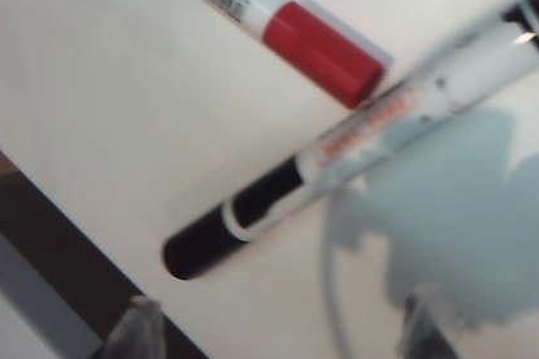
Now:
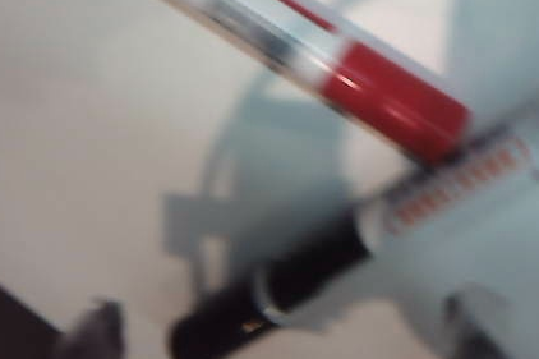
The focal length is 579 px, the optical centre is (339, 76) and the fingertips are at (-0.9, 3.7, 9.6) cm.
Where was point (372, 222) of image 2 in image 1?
[306, 157]
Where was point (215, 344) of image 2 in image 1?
[203, 257]
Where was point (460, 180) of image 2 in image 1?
[368, 122]
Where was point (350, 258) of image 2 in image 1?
[291, 186]
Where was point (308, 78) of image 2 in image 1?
[256, 32]
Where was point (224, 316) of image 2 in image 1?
[201, 231]
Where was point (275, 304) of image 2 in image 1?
[238, 223]
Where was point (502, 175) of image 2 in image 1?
[398, 118]
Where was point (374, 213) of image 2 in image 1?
[308, 150]
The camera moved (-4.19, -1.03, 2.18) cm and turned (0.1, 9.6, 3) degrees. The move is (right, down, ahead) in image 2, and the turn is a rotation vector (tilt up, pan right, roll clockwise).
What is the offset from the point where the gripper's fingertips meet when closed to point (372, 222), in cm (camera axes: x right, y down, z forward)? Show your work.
In image 1: (306, 157)
Lens distortion: small
Corrected for the turn = (306, 157) rotated by (-0.1, -9.6, -3) degrees = (211, 164)
Shift in x = 211 - 372 = -161 px
Pixels from centre = 211 - 339 = -128 px
Depth = (focal length * move right - pixels from centre * move ahead) / shift = (579 * (-4.19) - (-128) * 2.18) / (-161) = (-2426.01 - (-279.04)) / (-161) = -2146.97 / (-161) = 13.3 cm
Right of the camera = (x - centre x) * depth / focal length = (372 - 339) * 13.3 / 579 = 0.8 cm
Down from the camera = (y - centre y) * depth / focal length = (222 - 76) * 13.3 / 579 = 3.4 cm
From the fingertips = (right, down, depth) - fingertips = (0.8, 3.4, 13.3) - (-0.9, 3.7, 9.6) = (1.7, -0.3, 3.7) cm
Is that point where the fingertips would close? no
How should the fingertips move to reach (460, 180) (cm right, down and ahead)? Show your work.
In image 1: (368, 122)
Lens distortion: small
Corrected for the turn = (368, 122) rotated by (-0.1, -9.6, -3) degrees = (273, 124)
Shift in x = 273 - 460 = -187 px
Pixels from centre = 273 - 339 = -66 px
Depth = (focal length * move right - pixels from centre * move ahead) / shift = (579 * (-4.19) - (-66) * 2.18) / (-187) = (-2426.01 - (-143.88)) / (-187) = -2282.13 / (-187) = 12.2 cm
Right of the camera = (x - centre x) * depth / focal length = (460 - 339) * 12.2 / 579 = 2.5 cm
Down from the camera = (y - centre y) * depth / focal length = (180 - 76) * 12.2 / 579 = 2.2 cm
From the fingertips = (right, down, depth) - fingertips = (2.5, 2.2, 12.2) - (-0.9, 3.7, 9.6) = (3.4, -1.5, 2.6) cm
Is that point where the fingertips would close? no
